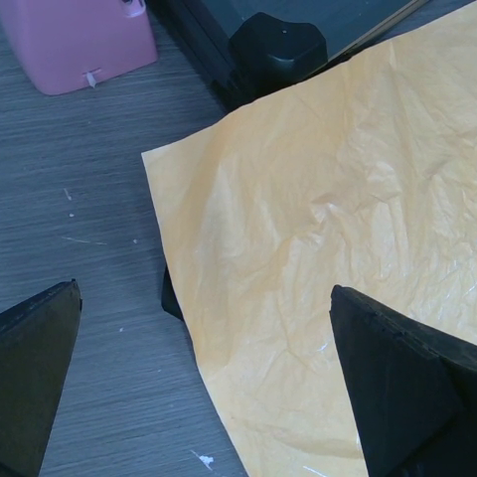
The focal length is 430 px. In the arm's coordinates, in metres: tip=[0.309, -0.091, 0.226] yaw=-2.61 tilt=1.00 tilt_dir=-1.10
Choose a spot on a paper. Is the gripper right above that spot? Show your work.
Paper: at (417, 181)
Where the gripper would land: (183, 292)
Offset right in the image ≈ 0.208 m
Offset up in the image ≈ 0.098 m
Image right, in the arm's axes = (cos(yaw), sin(yaw)) = (cos(-2.61), sin(-2.61)) = (-0.862, -0.507)
Image up, in the arm's axes = (-sin(yaw), cos(yaw)) = (0.507, -0.862)
Move = offset right × image right + offset up × image up = 0.208 × (-0.862, -0.507) + 0.098 × (0.507, -0.862) = (-0.130, -0.190) m
Target = tip + move = (0.309, -0.091) + (-0.130, -0.190) = (0.179, -0.281) m
Length of the move = √((-0.130)² + (-0.190)²) = 0.230 m
Lined up (within 0.02 m)? 0.230 ≥ 0.02, so no
